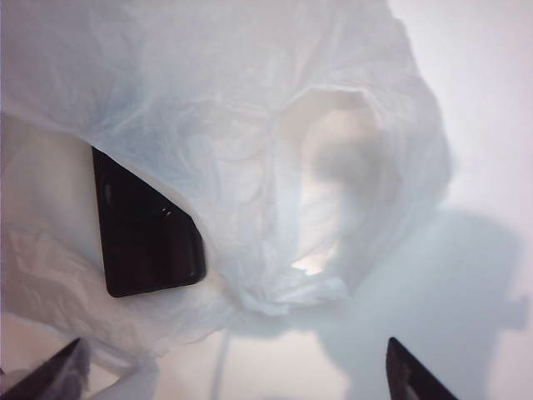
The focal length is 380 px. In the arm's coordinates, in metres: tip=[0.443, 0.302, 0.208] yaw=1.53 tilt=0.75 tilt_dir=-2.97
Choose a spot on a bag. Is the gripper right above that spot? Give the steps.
Bag: at (250, 125)
Where the gripper would land: (306, 298)
Offset right in the picture ≈ -0.038 m
Offset up in the picture ≈ 0.117 m
Picture right, in the arm's axes = (cos(yaw), sin(yaw)) = (cos(1.53), sin(1.53)) = (0.041, 0.999)
Picture up, in the arm's axes = (-sin(yaw), cos(yaw)) = (-0.999, 0.041)
Move = offset right × picture right + offset up × picture up = -0.038 × (0.041, 0.999) + 0.117 × (-0.999, 0.041) = (-0.118, -0.033) m
Target = tip + move = (0.443, 0.302) + (-0.118, -0.033) = (0.325, 0.269) m
Distance to move = √((-0.118)² + (-0.033)²) = 0.123 m
Lined up (within 0.02 m)? 0.123 ≥ 0.02, so no
